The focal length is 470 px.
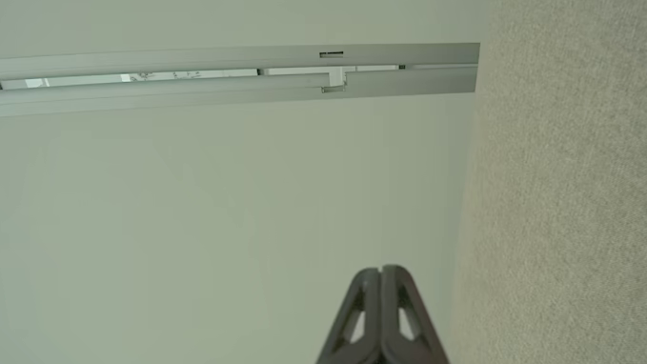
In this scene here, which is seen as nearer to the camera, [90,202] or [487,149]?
[487,149]

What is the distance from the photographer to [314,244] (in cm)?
84.3

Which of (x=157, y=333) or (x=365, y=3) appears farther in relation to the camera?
(x=157, y=333)

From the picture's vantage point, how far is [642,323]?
0.585ft

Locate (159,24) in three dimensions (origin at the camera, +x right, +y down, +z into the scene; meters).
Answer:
(-0.220, -0.211, 0.689)

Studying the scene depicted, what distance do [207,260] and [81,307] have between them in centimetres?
24.8

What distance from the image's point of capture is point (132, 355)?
92.5cm

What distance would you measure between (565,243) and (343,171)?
55.6 centimetres

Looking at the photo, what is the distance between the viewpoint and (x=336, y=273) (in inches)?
34.31

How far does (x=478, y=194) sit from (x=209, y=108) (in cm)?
46.3

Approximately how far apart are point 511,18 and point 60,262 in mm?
795

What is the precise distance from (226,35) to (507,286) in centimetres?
54.0

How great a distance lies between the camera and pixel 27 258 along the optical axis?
0.815 meters

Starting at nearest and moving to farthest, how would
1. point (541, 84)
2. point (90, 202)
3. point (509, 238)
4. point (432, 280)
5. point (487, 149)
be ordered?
point (541, 84) < point (509, 238) < point (487, 149) < point (90, 202) < point (432, 280)

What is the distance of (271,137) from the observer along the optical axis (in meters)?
0.756

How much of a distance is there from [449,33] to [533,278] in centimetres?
51.7

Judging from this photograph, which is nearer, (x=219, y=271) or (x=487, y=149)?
(x=487, y=149)

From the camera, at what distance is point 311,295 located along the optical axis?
2.922 ft

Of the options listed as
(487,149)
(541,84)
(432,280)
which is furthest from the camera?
(432,280)

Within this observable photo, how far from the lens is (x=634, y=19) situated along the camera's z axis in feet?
0.625

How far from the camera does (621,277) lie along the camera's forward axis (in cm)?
19.3

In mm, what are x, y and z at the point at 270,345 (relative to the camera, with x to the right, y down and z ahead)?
(-109, 333, 941)

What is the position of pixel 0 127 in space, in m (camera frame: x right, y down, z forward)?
(-0.461, -0.076, 0.721)
